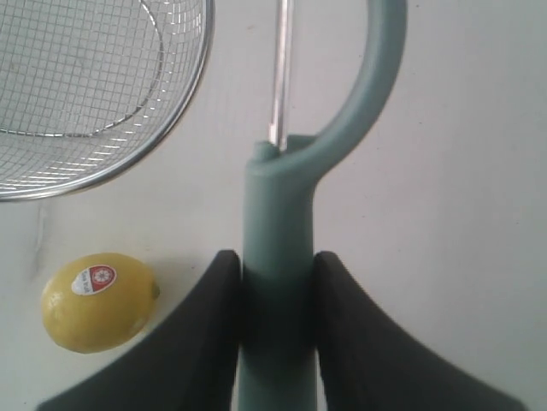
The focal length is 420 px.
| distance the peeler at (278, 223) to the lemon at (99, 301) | 161 mm |
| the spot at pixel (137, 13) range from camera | 285 mm |
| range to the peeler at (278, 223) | 107 mm |
